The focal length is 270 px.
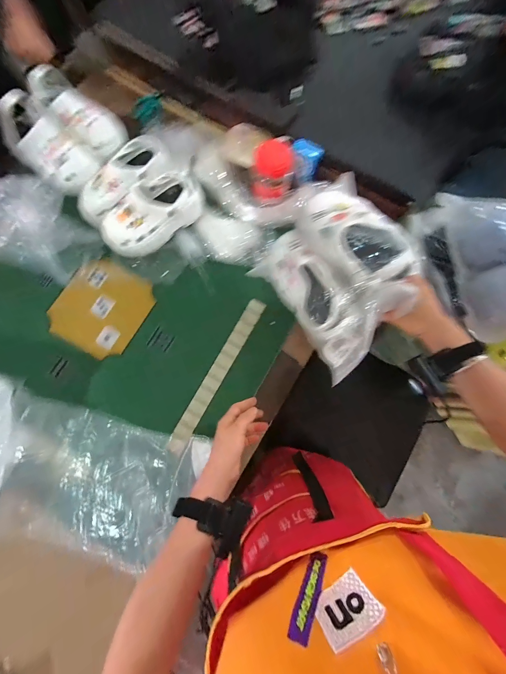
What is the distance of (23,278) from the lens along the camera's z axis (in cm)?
70.3

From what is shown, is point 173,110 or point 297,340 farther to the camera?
point 173,110

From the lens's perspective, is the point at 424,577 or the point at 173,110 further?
the point at 173,110

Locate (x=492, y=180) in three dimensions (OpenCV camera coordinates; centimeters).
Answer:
(81.2, -52.9, 91.7)

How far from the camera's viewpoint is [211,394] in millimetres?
644

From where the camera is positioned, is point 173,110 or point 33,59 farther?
point 173,110

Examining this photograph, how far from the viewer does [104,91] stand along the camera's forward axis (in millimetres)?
801

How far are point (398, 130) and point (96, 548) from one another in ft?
4.295

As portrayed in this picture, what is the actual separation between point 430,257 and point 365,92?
1.871 ft

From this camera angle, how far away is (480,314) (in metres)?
0.523

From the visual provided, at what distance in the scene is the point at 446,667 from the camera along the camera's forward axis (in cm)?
14.6

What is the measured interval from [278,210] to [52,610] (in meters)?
1.078

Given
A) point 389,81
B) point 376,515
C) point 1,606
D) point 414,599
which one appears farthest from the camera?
point 389,81

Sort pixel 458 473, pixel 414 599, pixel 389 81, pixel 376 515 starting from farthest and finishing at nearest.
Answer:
pixel 458 473, pixel 389 81, pixel 376 515, pixel 414 599

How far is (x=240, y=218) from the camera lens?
744 mm

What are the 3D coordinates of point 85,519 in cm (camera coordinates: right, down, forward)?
(-35.5, 38.7, 57.5)

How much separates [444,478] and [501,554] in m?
1.417

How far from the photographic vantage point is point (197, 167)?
2.489 feet

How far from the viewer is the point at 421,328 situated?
1.472ft

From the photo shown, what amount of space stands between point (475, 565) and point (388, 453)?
794mm

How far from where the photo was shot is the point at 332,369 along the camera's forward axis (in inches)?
18.65

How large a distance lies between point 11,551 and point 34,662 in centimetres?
21.7

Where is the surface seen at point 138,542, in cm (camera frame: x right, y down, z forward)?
(-23.9, 42.7, 56.4)
